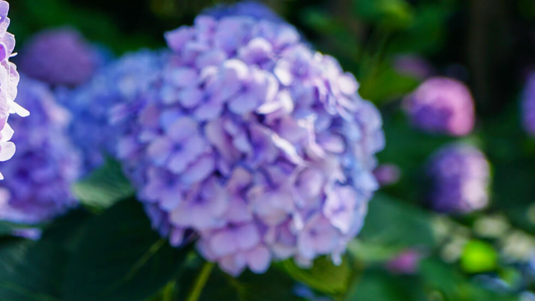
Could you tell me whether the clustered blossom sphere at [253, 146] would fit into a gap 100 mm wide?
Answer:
no
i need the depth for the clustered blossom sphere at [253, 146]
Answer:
28 in
